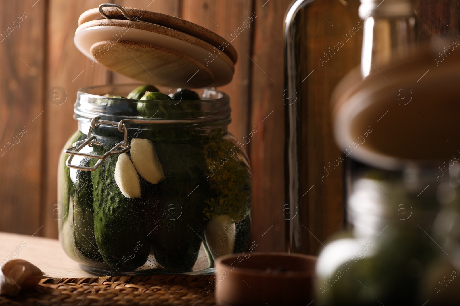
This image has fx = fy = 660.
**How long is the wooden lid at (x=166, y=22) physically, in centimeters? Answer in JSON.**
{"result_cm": 9.8}

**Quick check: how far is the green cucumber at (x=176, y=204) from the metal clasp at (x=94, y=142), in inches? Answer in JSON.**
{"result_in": 2.6}

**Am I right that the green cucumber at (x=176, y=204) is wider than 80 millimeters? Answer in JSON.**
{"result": false}

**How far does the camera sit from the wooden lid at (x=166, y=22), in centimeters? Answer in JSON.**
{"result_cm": 41.1}

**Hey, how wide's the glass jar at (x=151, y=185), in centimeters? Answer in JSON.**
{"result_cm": 11.9}

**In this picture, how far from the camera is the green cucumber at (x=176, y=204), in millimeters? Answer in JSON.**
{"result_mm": 403}

